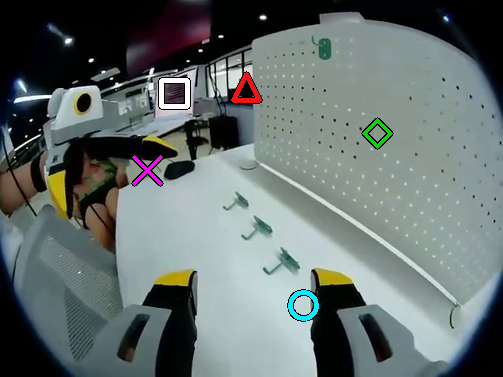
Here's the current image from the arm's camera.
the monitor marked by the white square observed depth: 612 millimetres
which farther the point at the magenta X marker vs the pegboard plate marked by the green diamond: the point at the magenta X marker
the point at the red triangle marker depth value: 2359 millimetres
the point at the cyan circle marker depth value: 173 millimetres
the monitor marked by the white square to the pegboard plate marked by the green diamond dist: 803 millimetres
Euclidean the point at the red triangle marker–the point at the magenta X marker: 2083 millimetres
